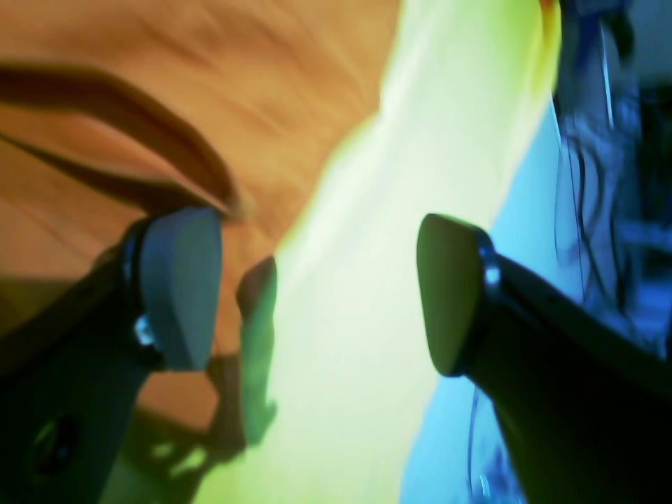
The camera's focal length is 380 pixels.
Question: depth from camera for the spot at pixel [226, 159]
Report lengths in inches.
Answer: The camera is 6.4 inches from the spot at pixel [226, 159].

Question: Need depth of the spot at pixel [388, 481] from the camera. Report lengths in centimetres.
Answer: About 29.6 centimetres from the camera.

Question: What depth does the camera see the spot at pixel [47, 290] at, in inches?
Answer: It's roughly 4.7 inches from the lens.

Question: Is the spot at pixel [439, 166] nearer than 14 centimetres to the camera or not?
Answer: No.

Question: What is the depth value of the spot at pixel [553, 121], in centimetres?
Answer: It's roughly 51.1 centimetres from the lens.

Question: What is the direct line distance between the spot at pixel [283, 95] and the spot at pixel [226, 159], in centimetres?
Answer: My estimate is 4.5 centimetres.

